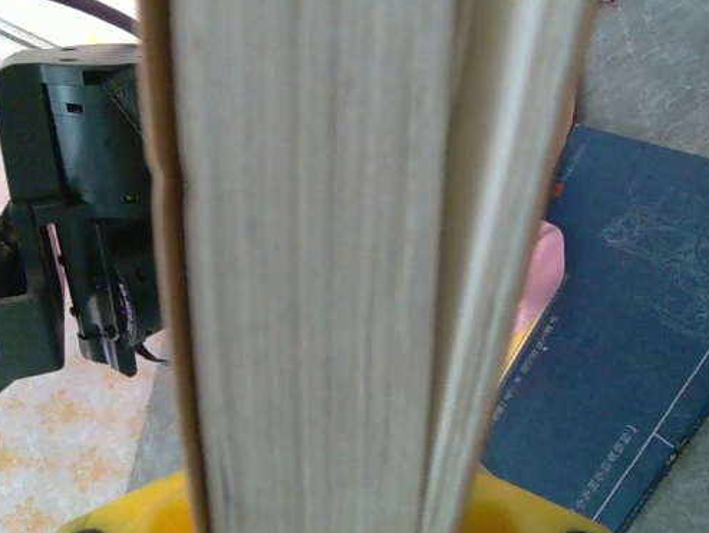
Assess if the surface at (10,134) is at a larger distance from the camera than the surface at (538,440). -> no
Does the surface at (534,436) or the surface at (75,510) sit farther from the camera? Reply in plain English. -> I'd go with the surface at (75,510).
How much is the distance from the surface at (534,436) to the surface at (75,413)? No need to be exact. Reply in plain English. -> 686 millimetres or so.
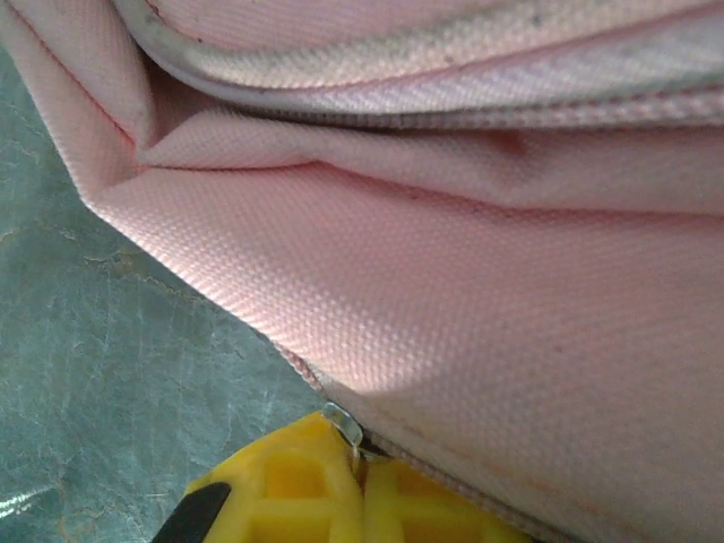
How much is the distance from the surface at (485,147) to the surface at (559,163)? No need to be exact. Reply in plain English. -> 11 millimetres or so.
